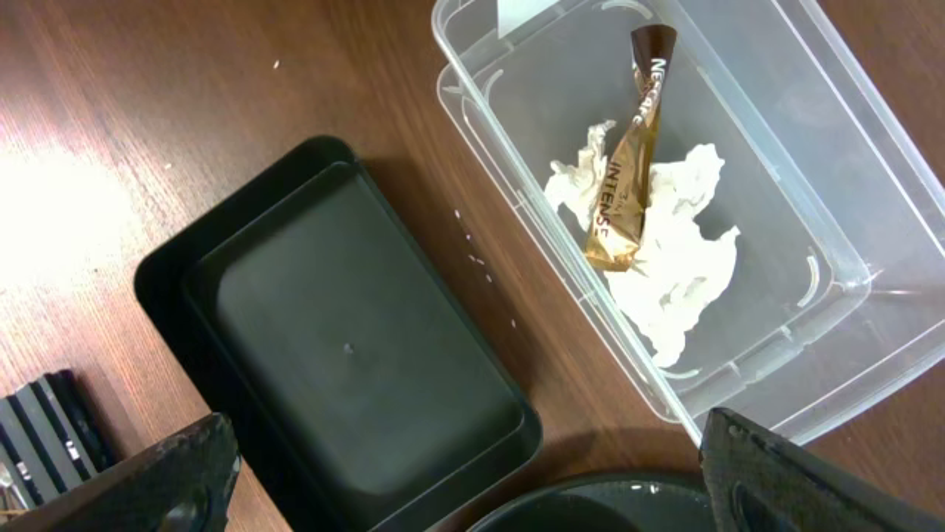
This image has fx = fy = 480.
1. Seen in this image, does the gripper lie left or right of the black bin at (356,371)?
right
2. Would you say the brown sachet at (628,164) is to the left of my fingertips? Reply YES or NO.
NO
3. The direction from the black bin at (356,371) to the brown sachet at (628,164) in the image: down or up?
up
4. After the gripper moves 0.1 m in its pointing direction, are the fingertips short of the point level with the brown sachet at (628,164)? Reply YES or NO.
YES
